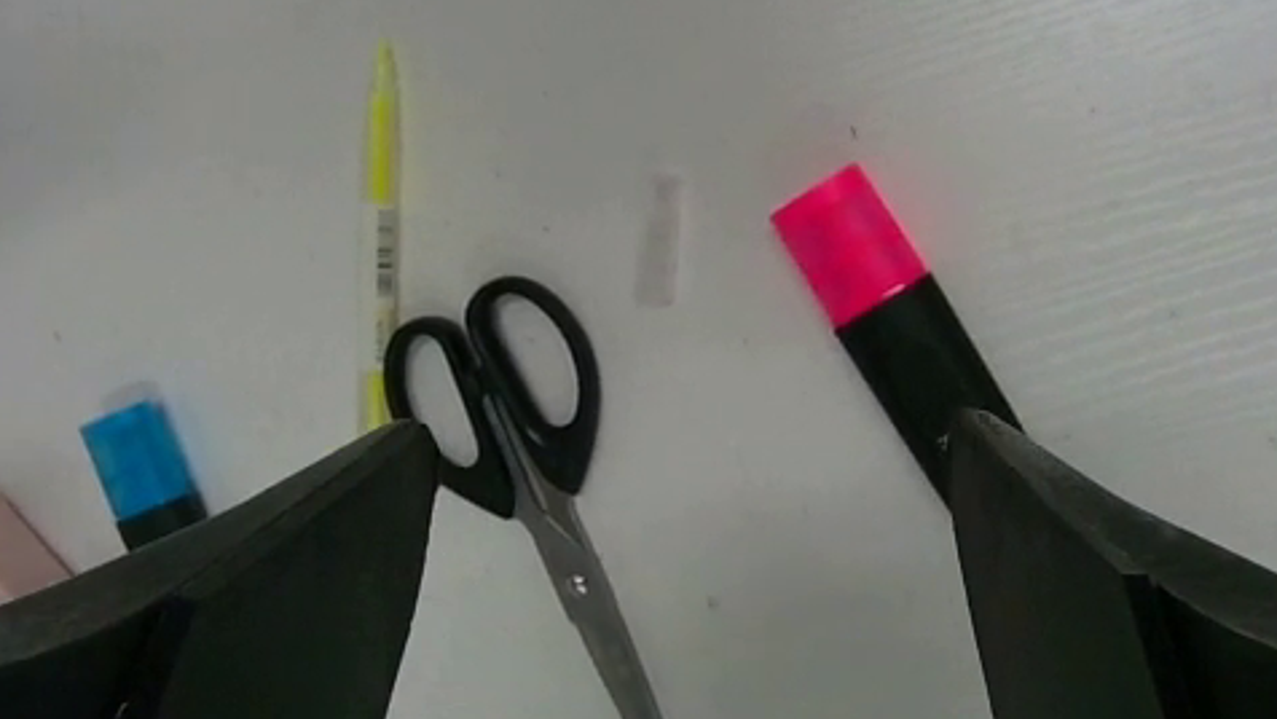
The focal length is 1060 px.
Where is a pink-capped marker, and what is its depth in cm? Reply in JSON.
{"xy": [902, 336], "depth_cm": 25.1}
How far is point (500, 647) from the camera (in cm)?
30.9
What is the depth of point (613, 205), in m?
0.29
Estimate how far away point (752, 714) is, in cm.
28.8
